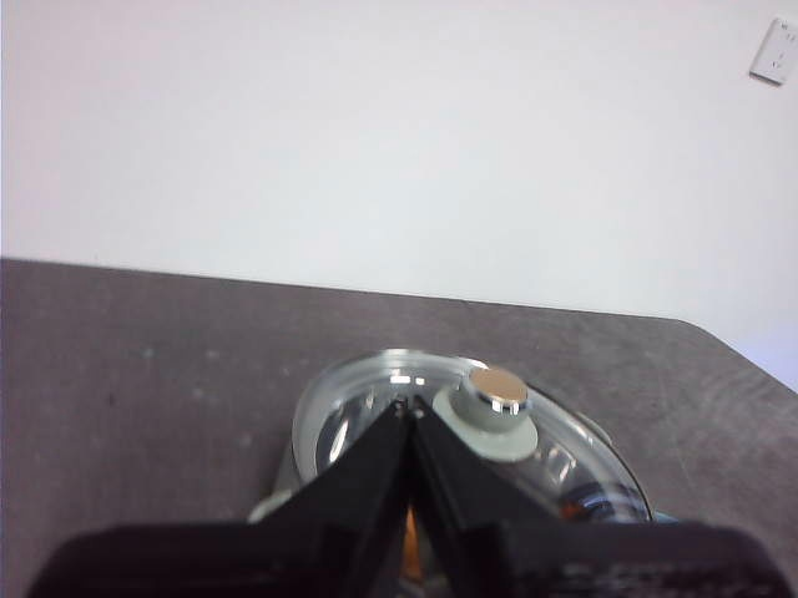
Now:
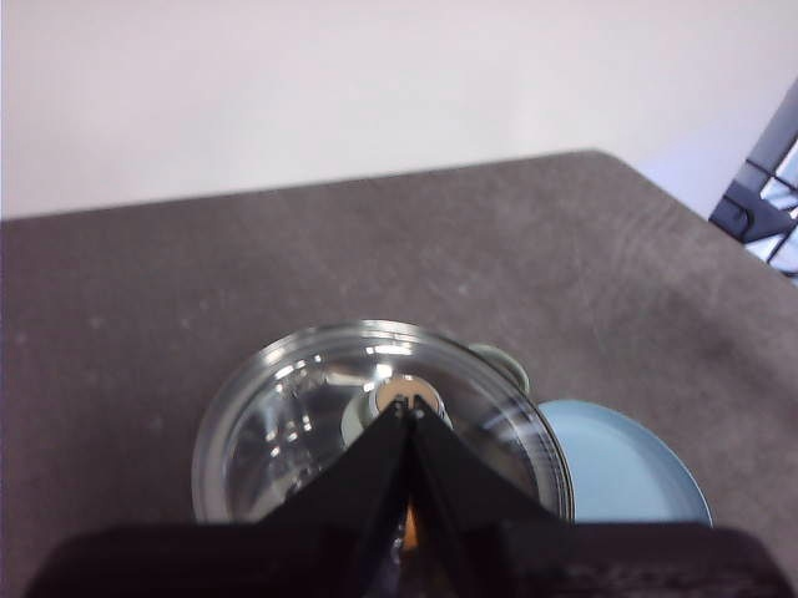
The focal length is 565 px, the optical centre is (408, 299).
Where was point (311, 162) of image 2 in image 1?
[414, 276]
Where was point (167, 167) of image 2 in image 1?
[296, 254]
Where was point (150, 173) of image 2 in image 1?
[281, 257]
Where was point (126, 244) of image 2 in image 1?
[248, 306]
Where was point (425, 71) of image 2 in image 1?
[527, 215]
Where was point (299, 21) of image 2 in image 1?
[429, 155]
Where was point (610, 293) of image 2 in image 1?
[699, 437]
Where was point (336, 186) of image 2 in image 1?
[432, 301]
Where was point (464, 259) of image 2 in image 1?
[547, 378]
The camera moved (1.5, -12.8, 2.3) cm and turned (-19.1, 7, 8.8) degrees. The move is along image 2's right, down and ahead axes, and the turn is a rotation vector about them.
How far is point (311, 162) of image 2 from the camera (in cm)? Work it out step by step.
In image 1: (414, 276)
Lens distortion: small
Corrected for the turn = (414, 276) rotated by (19.1, -7, -8.8) degrees = (323, 82)
Shift in y = 82 - 162 = -80 px
Pixels from centre = 82 - 299 = -217 px
Depth = (focal length * move down - pixels from centre * move ahead) / shift = (565 * (-12.8) - (-217) * 2.3) / (-80) = (-7232 - (-499.1)) / (-80) = -6732.9 / (-80) = 84.2 cm
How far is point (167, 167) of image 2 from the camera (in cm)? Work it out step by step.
In image 1: (296, 254)
Lens distortion: small
Corrected for the turn = (296, 254) rotated by (19.1, -7, -8.8) degrees = (187, 73)
Shift in y = 73 - 167 = -94 px
Pixels from centre = 73 - 299 = -226 px
Depth = (focal length * move down - pixels from centre * move ahead) / shift = (565 * (-12.8) - (-226) * 2.3) / (-94) = (-7232 - (-519.8)) / (-94) = -6712.2 / (-94) = 71.4 cm
